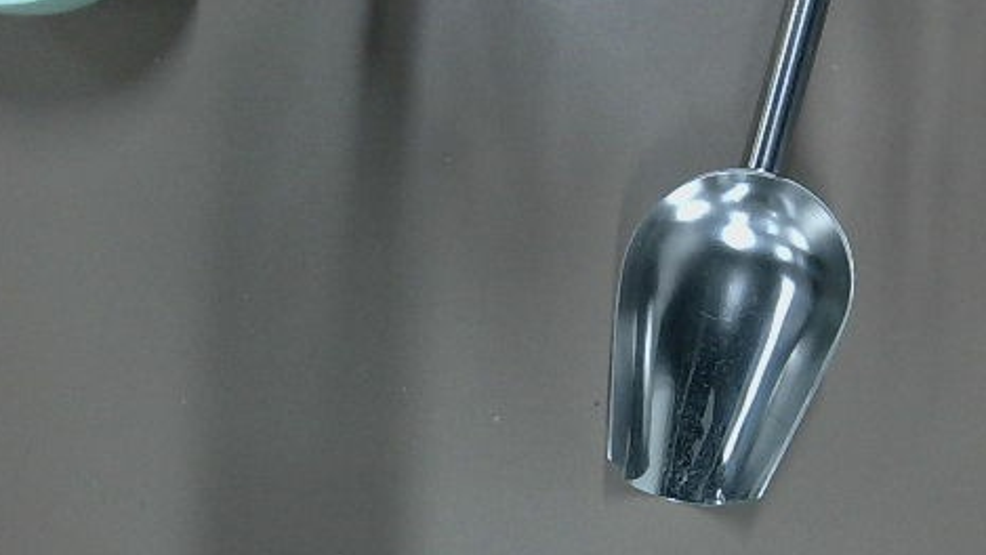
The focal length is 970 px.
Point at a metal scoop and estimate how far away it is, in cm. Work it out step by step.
Location: (734, 335)
Edges: (671, 192), (852, 271)
Size in pixels = sqrt((852 - 671)**2 + (271 - 192)**2) = 197 px
Real size ~ 8.4 cm
Depth = focal length * real size / size in pixels = 970 * 8.4 / 197 = 41.4 cm
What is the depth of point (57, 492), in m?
0.435
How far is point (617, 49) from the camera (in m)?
0.452
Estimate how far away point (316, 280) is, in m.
0.443
